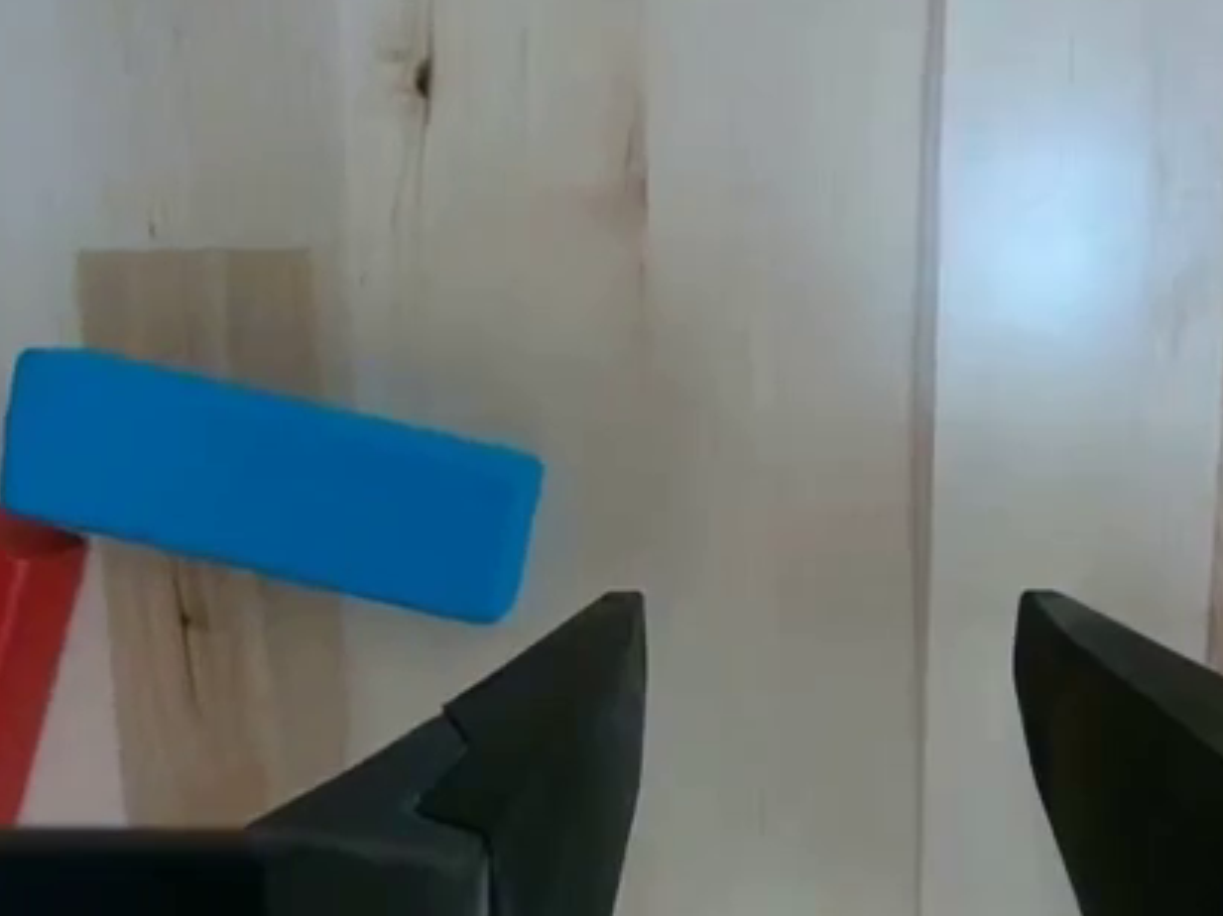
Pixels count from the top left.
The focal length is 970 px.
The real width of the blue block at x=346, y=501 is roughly 2.5 cm.
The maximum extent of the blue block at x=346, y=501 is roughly 7.7 cm.
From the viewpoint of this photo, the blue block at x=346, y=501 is 13.8 cm away.
